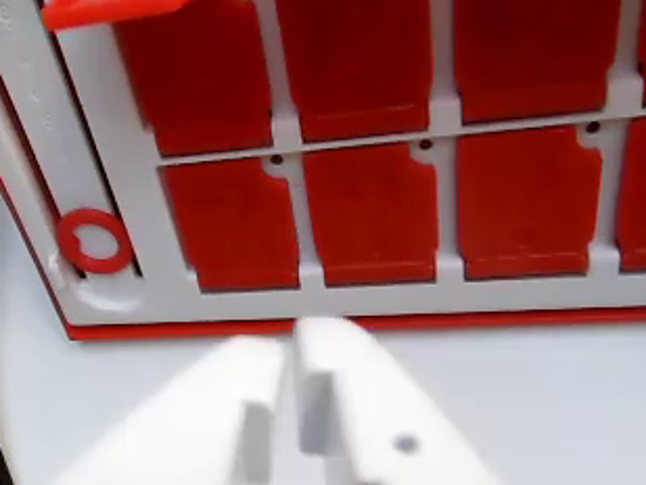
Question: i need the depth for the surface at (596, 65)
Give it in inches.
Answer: 5.6 in

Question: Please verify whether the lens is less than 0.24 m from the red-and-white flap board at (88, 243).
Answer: yes

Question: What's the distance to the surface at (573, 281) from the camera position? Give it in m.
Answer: 0.172 m

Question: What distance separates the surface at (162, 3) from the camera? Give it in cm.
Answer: 10.6 cm

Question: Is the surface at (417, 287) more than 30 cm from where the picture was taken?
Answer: no

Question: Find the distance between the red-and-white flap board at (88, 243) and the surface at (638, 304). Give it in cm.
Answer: 12.8 cm

